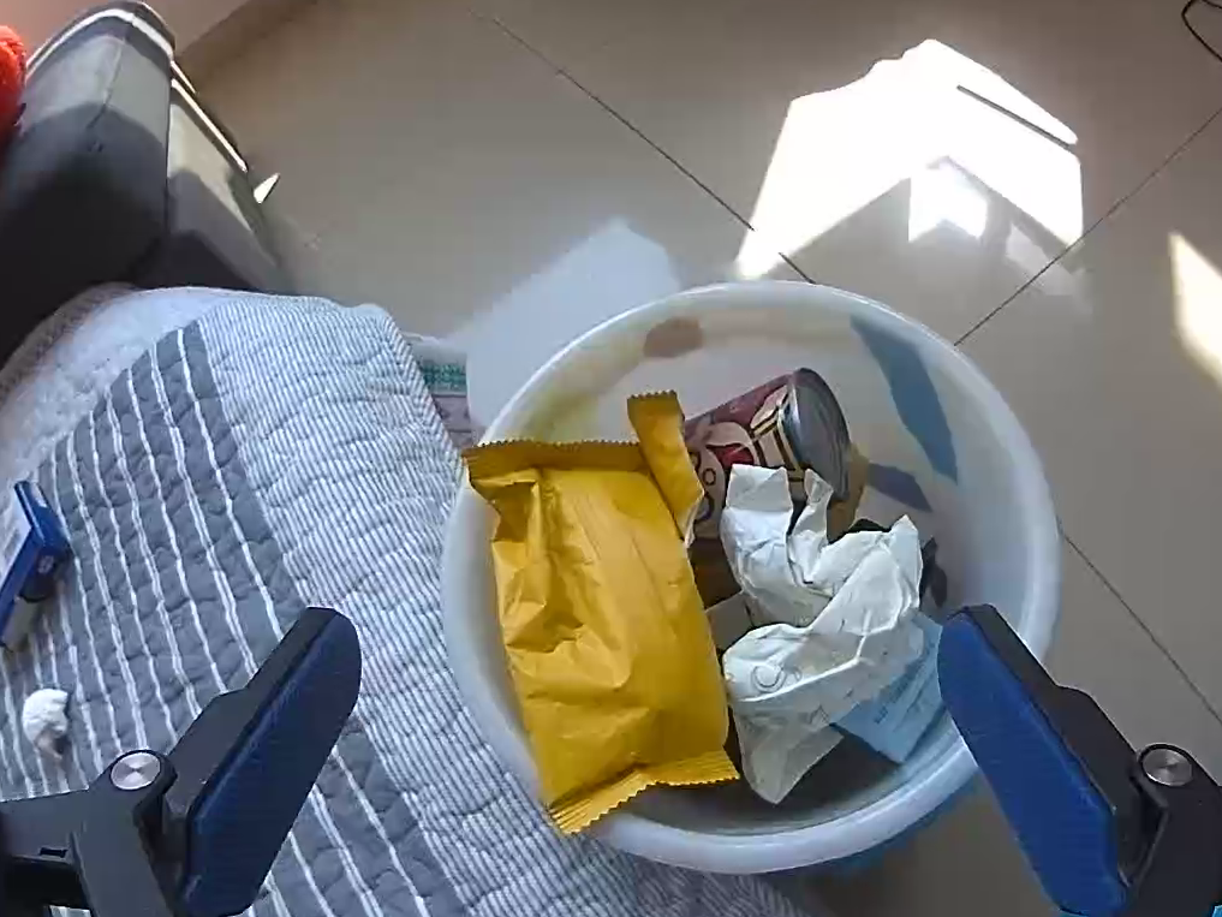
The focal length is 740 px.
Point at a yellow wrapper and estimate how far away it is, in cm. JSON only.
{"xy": [602, 623], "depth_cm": 20.6}
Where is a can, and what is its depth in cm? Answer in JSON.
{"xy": [790, 422], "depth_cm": 24.6}
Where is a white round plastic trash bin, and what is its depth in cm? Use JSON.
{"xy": [917, 400], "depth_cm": 24.9}
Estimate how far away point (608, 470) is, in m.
0.246
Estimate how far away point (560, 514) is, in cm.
23.1
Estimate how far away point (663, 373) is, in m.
0.273
